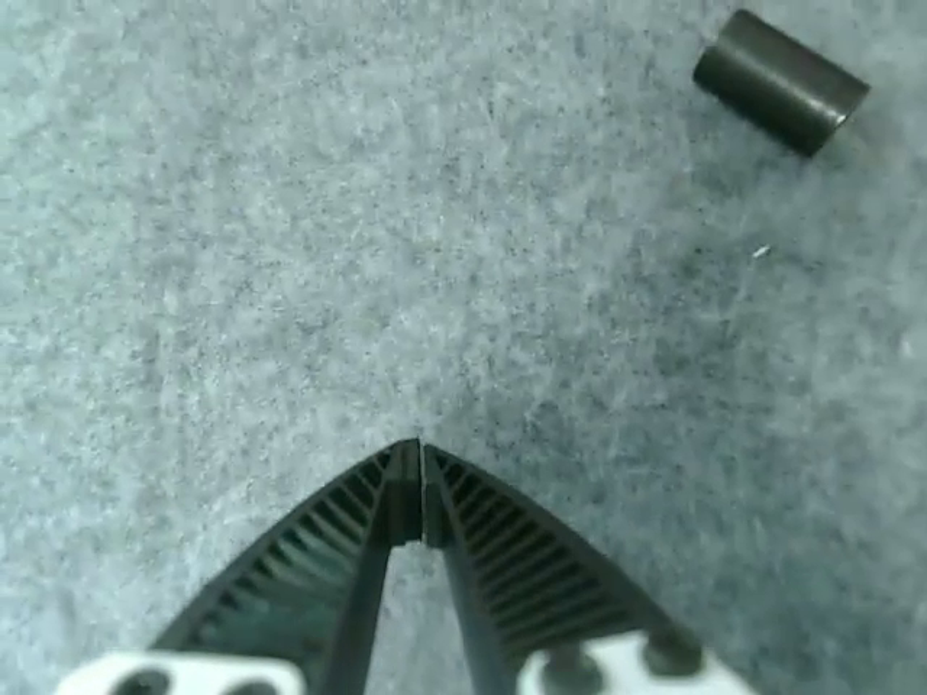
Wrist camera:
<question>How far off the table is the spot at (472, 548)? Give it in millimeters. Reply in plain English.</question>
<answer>Its height is 51 mm.</answer>
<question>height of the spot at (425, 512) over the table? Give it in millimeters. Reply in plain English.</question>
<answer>Its height is 34 mm.</answer>
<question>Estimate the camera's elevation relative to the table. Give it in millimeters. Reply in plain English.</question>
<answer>The camera is at 152 mm.</answer>
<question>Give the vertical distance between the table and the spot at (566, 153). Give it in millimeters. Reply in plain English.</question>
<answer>Its height is 0 mm.</answer>
